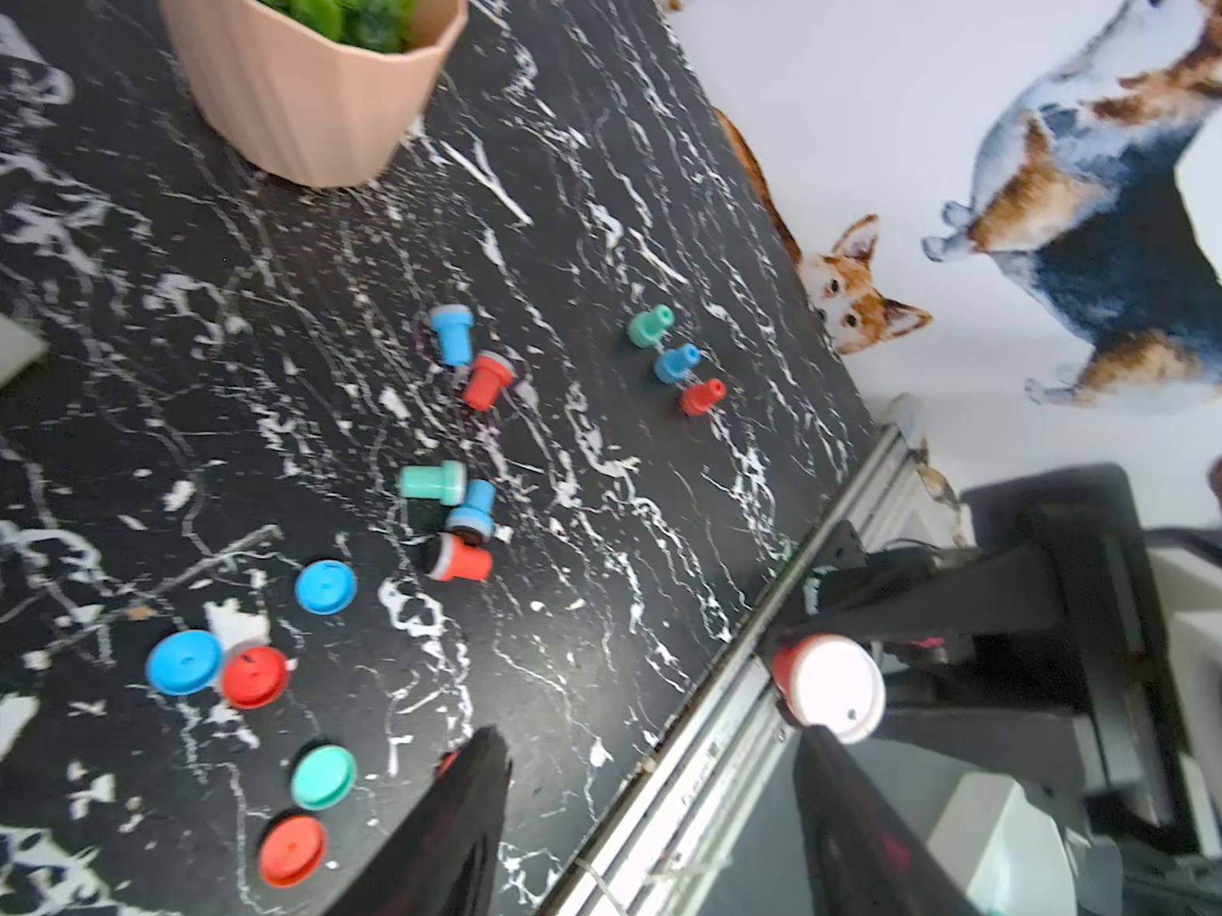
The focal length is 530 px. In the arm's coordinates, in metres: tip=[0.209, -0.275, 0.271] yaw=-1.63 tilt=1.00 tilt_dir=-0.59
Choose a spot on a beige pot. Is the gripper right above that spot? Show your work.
Beige pot: at (310, 102)
Spot straight below the gripper: (367, 692)
Offset right in the picture ≈ -0.085 m
Offset up in the picture ≈ 0.261 m
Picture right, in the arm's axes = (cos(yaw), sin(yaw)) = (cos(-1.63), sin(-1.63)) = (-0.059, -0.998)
Picture up, in the arm's axes = (-sin(yaw), cos(yaw)) = (0.998, -0.059)
Move = offset right × picture right + offset up × picture up = -0.085 × (-0.059, -0.998) + 0.261 × (0.998, -0.059) = (0.265, 0.069) m
Target = tip + move = (0.209, -0.275) + (0.265, 0.069) = (0.474, -0.206) m
Distance to move = √(0.265² + 0.069²) = 0.274 m
Lined up (within 0.02 m)? 0.274 ≥ 0.02, so no
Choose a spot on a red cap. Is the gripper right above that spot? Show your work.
Red cap: at (253, 681)
Spot straight below the gripper: (367, 692)
Offset right in the picture ≈ -0.052 m
Offset up in the picture ≈ 0.006 m
Picture right, in the arm's axes = (cos(yaw), sin(yaw)) = (cos(-1.63), sin(-1.63)) = (-0.059, -0.998)
Picture up, in the arm's axes = (-sin(yaw), cos(yaw)) = (0.998, -0.059)
Move = offset right × picture right + offset up × picture up = -0.052 × (-0.059, -0.998) + 0.006 × (0.998, -0.059) = (0.009, 0.052) m
Target = tip + move = (0.209, -0.275) + (0.009, 0.052) = (0.218, -0.223) m
Distance to move = √(0.009² + 0.052²) = 0.053 m
Lined up (within 0.02 m)? 0.053 ≥ 0.02, so no
